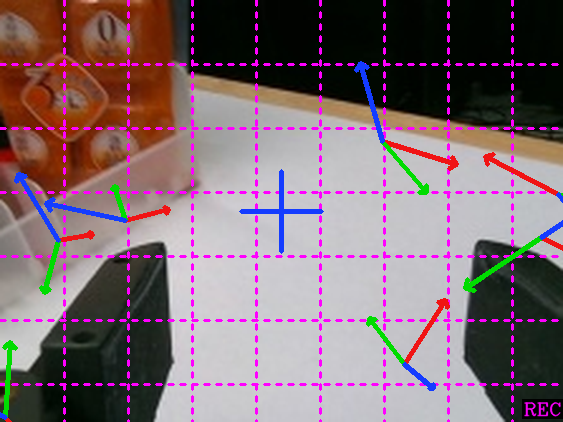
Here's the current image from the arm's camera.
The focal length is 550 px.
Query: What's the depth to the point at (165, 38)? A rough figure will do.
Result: 410 mm
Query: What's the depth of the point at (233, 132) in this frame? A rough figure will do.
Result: 529 mm
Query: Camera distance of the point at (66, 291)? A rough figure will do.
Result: 349 mm
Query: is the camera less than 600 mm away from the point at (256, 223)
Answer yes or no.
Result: yes
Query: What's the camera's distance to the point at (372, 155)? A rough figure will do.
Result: 461 mm
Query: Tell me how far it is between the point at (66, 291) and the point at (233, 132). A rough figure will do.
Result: 238 mm
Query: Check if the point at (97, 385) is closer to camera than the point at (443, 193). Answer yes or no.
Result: yes
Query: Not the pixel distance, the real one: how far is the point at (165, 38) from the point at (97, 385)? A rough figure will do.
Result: 378 mm
